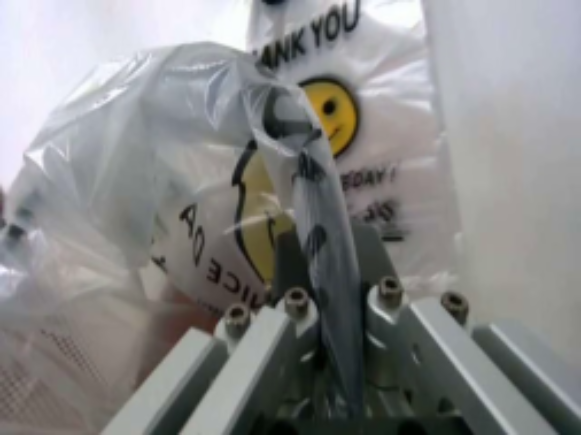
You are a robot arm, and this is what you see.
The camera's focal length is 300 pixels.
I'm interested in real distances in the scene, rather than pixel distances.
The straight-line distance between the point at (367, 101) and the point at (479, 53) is 14.3 cm.
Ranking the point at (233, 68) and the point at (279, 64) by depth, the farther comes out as the point at (279, 64).
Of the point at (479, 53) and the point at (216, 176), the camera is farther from the point at (479, 53).
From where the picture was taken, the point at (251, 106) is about 11.1 cm away.
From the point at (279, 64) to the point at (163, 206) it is 26.2 cm.
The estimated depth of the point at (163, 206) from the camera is 14.8 cm.
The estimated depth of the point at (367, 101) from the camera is 37.3 cm.
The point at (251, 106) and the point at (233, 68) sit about 1.6 cm from each other.
